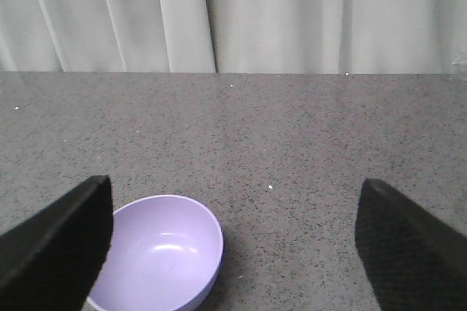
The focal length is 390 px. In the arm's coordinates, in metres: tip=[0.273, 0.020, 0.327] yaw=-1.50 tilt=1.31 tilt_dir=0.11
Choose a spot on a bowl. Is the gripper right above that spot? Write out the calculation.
Bowl: pixel (163, 251)
Going straight down, the gripper lands: below the picture
Offset right in the picture ≈ -0.104 m
Offset up in the picture ≈ 0.163 m
Picture right, in the arm's axes = (cos(yaw), sin(yaw)) = (cos(-1.50), sin(-1.50)) = (0.071, -0.997)
Picture up, in the arm's axes = (-sin(yaw), cos(yaw)) = (0.997, 0.071)
Move = offset right × picture right + offset up × picture up = -0.104 × (0.071, -0.997) + 0.163 × (0.997, 0.071) = (0.155, 0.115) m
Goal = tip + move = (0.273, 0.020) + (0.155, 0.115) = (0.428, 0.135) m
Length of the move = √(0.155² + 0.115²) = 0.193 m
Lined up (within 0.02 m)? 0.193 ≥ 0.02, so no
